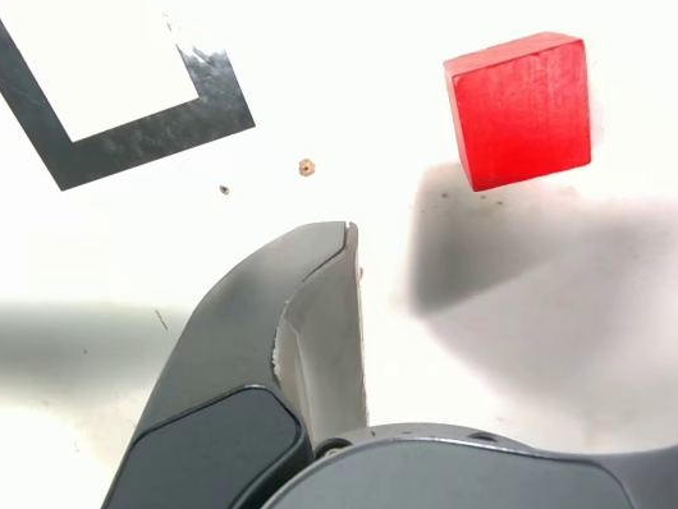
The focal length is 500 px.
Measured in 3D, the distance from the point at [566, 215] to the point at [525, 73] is 8.2 centimeters.
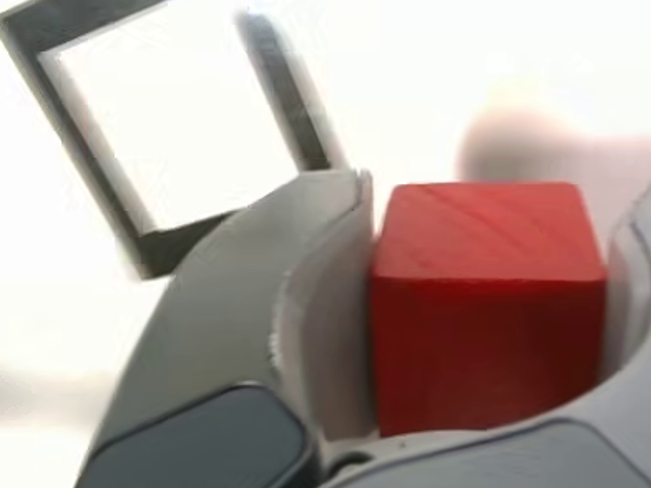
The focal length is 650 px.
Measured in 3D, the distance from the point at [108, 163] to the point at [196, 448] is 18.7 centimeters.
